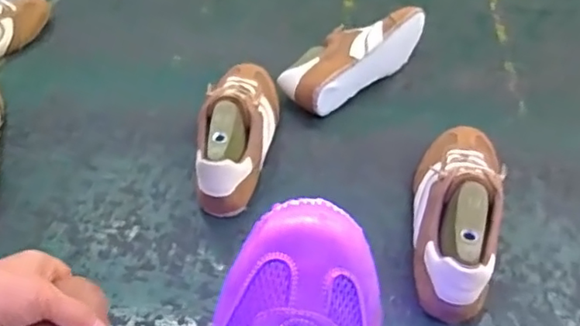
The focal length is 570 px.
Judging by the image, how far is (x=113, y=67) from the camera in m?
0.896

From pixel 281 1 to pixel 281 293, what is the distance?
84.7 cm

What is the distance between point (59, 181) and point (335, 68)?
1.261ft

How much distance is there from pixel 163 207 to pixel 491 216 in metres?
0.366

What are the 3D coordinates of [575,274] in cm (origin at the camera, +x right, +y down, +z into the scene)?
(31.0, 12.1, 62.1)

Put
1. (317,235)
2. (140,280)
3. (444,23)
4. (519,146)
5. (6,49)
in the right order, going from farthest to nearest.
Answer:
(444,23), (6,49), (519,146), (140,280), (317,235)

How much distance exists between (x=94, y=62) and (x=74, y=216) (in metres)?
0.330

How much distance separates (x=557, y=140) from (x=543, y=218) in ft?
0.537

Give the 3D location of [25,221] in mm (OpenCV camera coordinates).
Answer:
(-306, 68, 665)

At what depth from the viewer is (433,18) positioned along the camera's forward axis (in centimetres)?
102.2

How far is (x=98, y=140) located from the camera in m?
0.774

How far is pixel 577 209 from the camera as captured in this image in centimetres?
69.0

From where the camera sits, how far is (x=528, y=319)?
0.578 meters

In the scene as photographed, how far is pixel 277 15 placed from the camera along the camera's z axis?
1.025 metres

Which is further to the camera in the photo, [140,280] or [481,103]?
[481,103]

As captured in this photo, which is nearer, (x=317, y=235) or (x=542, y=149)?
(x=317, y=235)

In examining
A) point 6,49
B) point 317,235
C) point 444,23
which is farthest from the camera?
point 444,23

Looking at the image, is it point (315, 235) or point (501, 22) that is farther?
point (501, 22)

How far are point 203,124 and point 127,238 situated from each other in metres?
0.156

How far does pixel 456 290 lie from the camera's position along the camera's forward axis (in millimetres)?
526

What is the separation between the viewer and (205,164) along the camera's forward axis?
0.633m

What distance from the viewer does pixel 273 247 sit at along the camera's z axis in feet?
0.942

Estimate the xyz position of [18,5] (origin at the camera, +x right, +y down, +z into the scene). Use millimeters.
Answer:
(-440, -255, 931)
